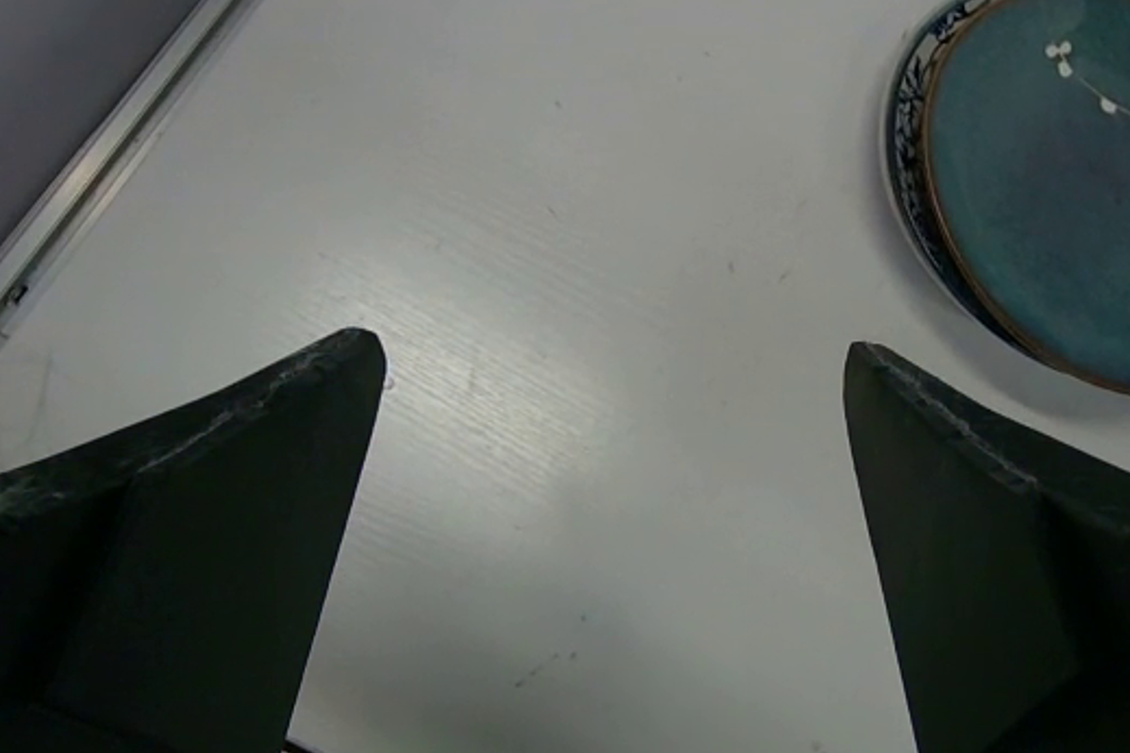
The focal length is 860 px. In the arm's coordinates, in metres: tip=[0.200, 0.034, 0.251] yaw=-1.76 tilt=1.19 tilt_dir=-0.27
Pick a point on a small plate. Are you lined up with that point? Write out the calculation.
Small plate: pixel (900, 127)
Going straight down, the gripper lands at: (524, 456)
Gap right in the image: about 0.172 m
Gap up in the image: about 0.156 m
Image right, in the arm's axes = (cos(yaw), sin(yaw)) = (cos(-1.76), sin(-1.76)) = (-0.188, -0.982)
Image up, in the arm's axes = (-sin(yaw), cos(yaw)) = (0.982, -0.188)
Move = gap right * image right + gap up * image up = 0.172 * (-0.188, -0.982) + 0.156 * (0.982, -0.188) = (0.121, -0.198) m
Target = tip + move = (0.200, 0.034) + (0.121, -0.198) = (0.321, -0.164) m
Distance to move = sqrt(0.121^2 + (-0.198)^2) = 0.232 m
Lined up (within 0.02 m)? 0.232 >= 0.02, so no
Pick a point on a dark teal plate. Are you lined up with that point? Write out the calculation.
Dark teal plate: pixel (1118, 188)
Going straight down, the gripper lands at: (524, 456)
Gap right in the image: about 0.292 m
Gap up in the image: about 0.135 m
Image right, in the arm's axes = (cos(yaw), sin(yaw)) = (cos(-1.76), sin(-1.76)) = (-0.188, -0.982)
Image up, in the arm's axes = (-sin(yaw), cos(yaw)) = (0.982, -0.188)
Move = gap right * image right + gap up * image up = 0.292 * (-0.188, -0.982) + 0.135 * (0.982, -0.188) = (0.078, -0.312) m
Target = tip + move = (0.200, 0.034) + (0.078, -0.312) = (0.278, -0.278) m
Distance to move = sqrt(0.078^2 + (-0.312)^2) = 0.322 m
Lined up (within 0.02 m)? 0.322 >= 0.02, so no
